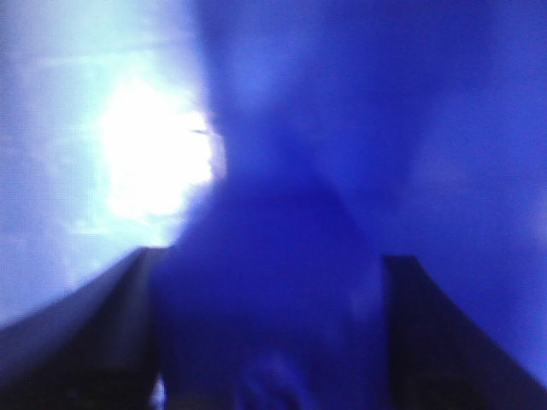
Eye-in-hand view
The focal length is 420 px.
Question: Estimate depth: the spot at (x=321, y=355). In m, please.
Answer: 0.079 metres.

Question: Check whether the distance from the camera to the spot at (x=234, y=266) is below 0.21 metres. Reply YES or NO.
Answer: YES.

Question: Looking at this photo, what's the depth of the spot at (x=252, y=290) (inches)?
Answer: 3.2 inches.

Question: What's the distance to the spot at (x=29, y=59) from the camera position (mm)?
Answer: 138 millimetres.

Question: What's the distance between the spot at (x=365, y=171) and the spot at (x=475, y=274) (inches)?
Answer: 2.0 inches.

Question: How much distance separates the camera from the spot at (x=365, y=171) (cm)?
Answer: 13.9 centimetres.

